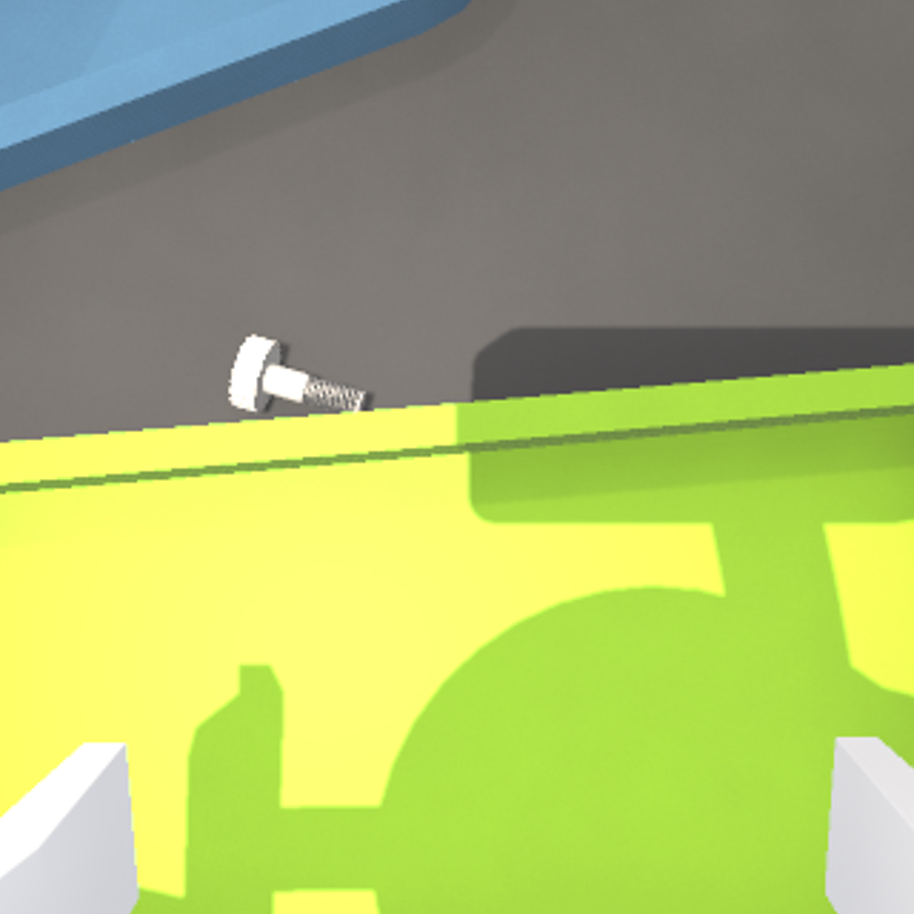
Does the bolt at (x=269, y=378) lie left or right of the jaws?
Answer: left
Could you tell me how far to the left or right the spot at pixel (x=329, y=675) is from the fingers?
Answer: 3.0 cm left
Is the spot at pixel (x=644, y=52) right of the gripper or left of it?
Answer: right
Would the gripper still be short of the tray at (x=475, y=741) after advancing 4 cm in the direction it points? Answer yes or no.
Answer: yes
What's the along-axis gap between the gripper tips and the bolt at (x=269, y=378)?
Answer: about 6.7 cm
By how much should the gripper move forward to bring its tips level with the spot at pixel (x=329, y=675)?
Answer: about 6.0 cm
